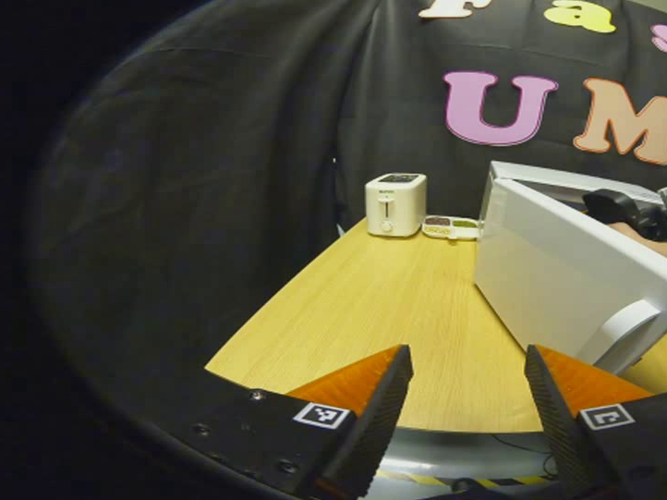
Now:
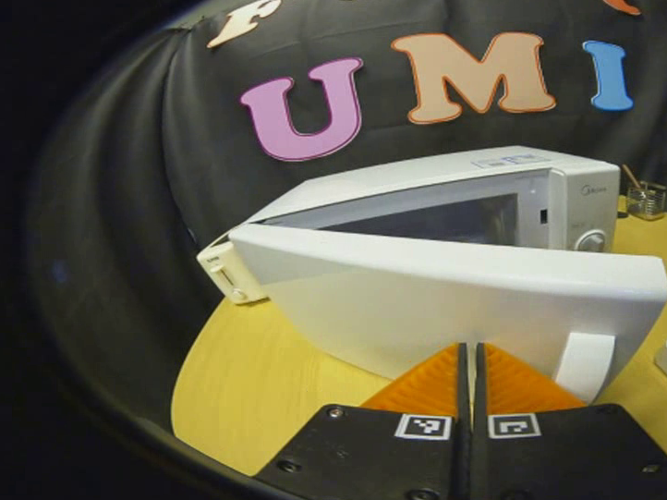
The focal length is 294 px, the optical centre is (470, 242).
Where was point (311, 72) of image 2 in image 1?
[515, 79]
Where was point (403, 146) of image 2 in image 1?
[554, 159]
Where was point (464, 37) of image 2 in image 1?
[632, 90]
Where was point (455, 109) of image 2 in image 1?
[606, 145]
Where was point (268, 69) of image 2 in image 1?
[475, 60]
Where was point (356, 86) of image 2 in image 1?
[545, 103]
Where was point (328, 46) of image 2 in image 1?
[532, 61]
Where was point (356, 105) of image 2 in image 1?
[538, 118]
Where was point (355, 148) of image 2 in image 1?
[520, 148]
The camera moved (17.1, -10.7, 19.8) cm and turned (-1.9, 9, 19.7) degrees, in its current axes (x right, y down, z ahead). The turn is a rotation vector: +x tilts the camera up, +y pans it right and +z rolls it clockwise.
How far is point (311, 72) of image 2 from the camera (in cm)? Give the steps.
Same point in image 1: (515, 79)
Lens distortion: too large to triangulate
Estimated depth ≈ 46.3 cm
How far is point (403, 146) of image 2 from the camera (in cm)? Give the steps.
Same point in image 1: (554, 159)
Lens distortion: too large to triangulate
Estimated depth ≈ 61.3 cm
